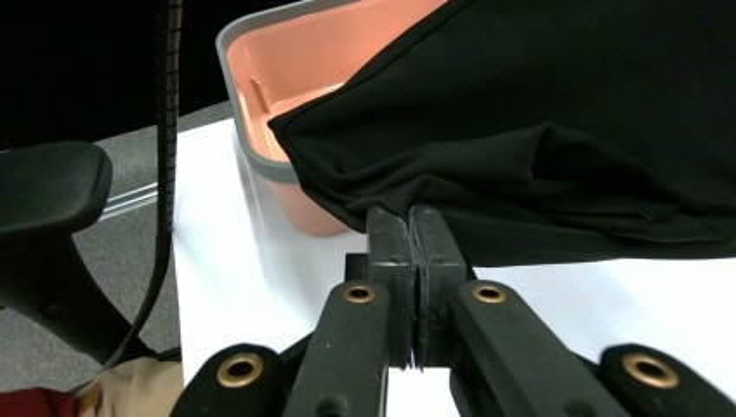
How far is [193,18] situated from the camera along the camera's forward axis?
996mm

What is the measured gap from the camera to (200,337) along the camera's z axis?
24.8 centimetres

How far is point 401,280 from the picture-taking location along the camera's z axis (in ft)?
0.260

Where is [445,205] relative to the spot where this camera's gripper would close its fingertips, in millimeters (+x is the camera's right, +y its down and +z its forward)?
(16, -7, 10)

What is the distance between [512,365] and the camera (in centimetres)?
5.3

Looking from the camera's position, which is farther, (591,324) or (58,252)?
(58,252)

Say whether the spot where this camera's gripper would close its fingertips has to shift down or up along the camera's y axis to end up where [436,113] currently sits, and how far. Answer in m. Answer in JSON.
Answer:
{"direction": "up", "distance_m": 0.041}

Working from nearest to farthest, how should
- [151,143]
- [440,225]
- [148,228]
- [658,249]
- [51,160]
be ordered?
[440,225]
[658,249]
[51,160]
[148,228]
[151,143]

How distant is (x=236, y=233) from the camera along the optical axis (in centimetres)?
29.7

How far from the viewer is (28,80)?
3.337ft

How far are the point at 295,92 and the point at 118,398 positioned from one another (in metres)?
0.316

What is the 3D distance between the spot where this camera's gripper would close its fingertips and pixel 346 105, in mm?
51

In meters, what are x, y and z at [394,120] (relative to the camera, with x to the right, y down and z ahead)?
(0.010, -0.032, 0.139)

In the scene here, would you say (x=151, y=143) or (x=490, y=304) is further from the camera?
(x=151, y=143)

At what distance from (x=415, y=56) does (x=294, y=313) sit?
0.184m

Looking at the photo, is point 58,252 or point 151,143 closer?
point 58,252

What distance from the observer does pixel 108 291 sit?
3.391 ft

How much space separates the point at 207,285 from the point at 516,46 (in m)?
0.245

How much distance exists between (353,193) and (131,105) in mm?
1301

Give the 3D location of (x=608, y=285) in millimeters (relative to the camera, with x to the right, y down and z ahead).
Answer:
(155, 50, 240)

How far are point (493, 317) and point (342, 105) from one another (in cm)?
9.5

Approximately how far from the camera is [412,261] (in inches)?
3.21

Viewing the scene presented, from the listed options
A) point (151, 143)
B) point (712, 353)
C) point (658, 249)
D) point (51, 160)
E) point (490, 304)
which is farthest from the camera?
point (151, 143)

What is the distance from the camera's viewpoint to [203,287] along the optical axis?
10.66 inches

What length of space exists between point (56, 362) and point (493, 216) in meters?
1.216

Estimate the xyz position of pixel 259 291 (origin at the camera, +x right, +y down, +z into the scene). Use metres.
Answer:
(-0.076, 0.058, 0.265)

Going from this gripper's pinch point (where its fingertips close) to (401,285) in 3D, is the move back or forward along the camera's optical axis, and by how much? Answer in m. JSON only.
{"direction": "back", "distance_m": 0.033}
